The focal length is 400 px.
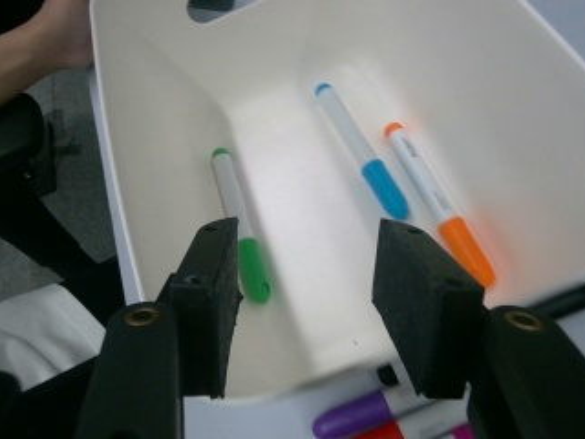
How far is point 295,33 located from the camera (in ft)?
1.017

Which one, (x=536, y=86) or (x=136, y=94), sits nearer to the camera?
(x=536, y=86)

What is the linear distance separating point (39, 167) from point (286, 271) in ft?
4.351

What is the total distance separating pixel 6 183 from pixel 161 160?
29.6cm

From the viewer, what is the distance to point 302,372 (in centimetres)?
25.1

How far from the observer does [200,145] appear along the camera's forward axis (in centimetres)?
30.6

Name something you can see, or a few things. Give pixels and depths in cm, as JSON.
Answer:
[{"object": "white bin", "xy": [576, 117], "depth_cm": 16.0}]

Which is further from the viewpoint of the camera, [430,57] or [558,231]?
[430,57]

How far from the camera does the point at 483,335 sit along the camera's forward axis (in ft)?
0.231

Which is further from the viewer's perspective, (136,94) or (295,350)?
(295,350)

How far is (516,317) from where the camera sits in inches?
2.78

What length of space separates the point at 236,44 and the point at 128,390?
0.966ft

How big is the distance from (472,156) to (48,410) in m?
0.253

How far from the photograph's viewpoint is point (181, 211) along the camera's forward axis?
8.53 inches

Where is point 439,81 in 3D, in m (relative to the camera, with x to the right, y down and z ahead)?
(0.092, -0.087, 0.255)

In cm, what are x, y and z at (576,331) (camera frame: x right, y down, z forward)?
(16.5, 6.6, 24.0)

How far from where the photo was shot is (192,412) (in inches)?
10.14

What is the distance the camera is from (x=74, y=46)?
36.4cm
